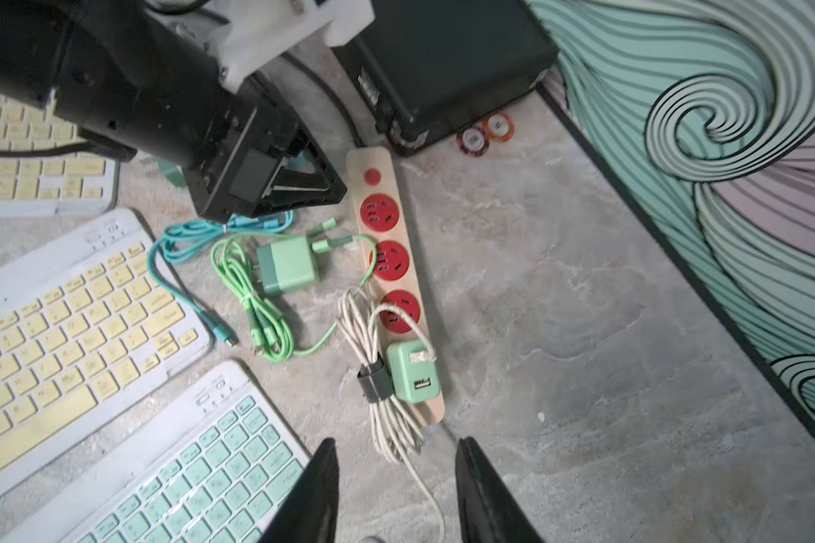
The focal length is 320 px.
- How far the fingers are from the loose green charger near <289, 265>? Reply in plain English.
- The loose green charger near <289, 265> lies roughly 8.4 inches from the fingertips.
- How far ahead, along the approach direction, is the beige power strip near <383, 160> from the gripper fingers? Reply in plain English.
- The remaining forward travel before the fingers are even with the beige power strip near <383, 160> is 10.7 inches.
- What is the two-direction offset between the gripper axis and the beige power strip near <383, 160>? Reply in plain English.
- To line the gripper up with the beige power strip near <383, 160> in its own frame, it should move 0.4 inches to the left and 1.7 inches up.
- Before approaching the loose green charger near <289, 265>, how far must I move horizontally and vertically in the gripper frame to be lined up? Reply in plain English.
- The sideways and vertical offset from the gripper's axis to the loose green charger near <289, 265> is 3.6 inches to the left and 1.1 inches down.
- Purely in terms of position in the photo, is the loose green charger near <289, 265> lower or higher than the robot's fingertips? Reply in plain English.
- In the photo, the loose green charger near <289, 265> appears higher than the robot's fingertips.
